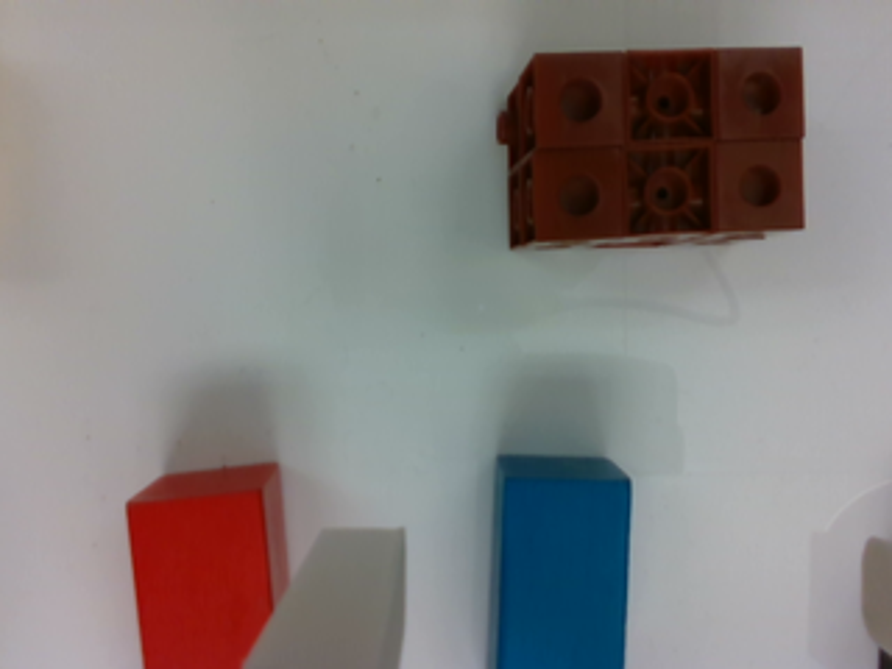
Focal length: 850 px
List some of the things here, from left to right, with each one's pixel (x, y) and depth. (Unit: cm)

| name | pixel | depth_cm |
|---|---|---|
| red rectangular block | [207, 547] | 18.3 |
| brown plastic block | [558, 196] | 17.7 |
| blue rectangular block | [561, 533] | 18.8 |
| brown plastic block | [561, 98] | 17.6 |
| red rectangular block | [639, 149] | 17.5 |
| brown plastic block | [670, 93] | 17.9 |
| brown plastic block | [670, 188] | 18.1 |
| brown plastic block | [759, 93] | 18.1 |
| brown plastic block | [759, 185] | 18.1 |

